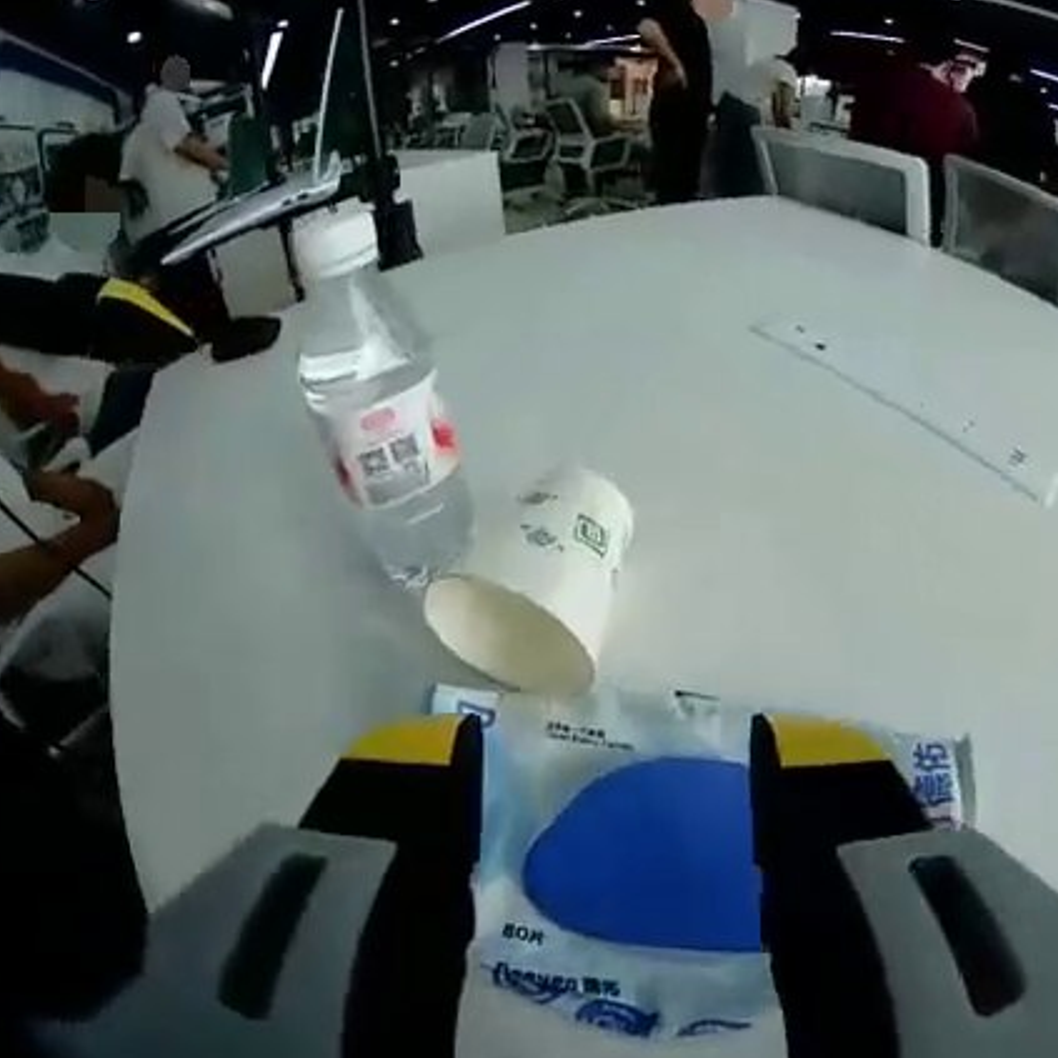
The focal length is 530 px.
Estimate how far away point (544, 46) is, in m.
3.660
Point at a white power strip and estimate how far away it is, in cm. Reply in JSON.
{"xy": [879, 378], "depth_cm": 42.9}
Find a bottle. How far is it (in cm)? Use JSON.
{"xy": [368, 373], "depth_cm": 18.7}
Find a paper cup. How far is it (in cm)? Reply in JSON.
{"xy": [523, 609], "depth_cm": 20.1}
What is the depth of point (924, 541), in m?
0.287
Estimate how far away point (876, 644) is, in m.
0.238
